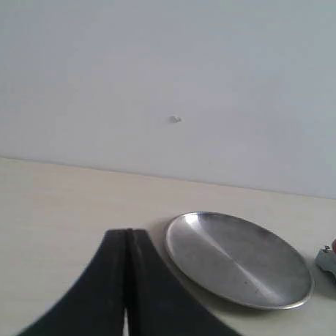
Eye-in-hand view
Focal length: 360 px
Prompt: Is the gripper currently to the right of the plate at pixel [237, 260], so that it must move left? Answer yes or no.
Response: No

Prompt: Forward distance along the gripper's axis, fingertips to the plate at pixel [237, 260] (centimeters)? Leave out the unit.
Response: 32.0

